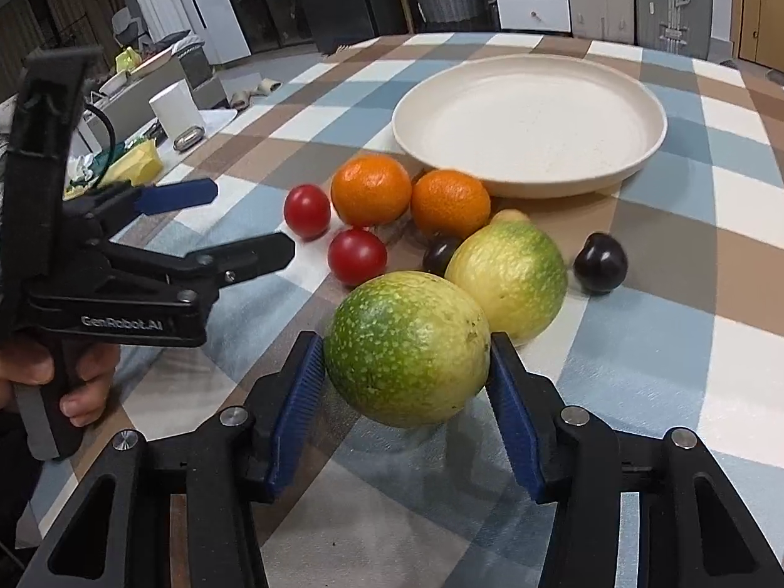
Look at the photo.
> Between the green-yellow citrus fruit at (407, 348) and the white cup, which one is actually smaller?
The green-yellow citrus fruit
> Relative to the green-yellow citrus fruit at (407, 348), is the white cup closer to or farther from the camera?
Farther
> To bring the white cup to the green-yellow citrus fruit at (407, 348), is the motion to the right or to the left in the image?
Right
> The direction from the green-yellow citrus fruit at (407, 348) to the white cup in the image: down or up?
Up
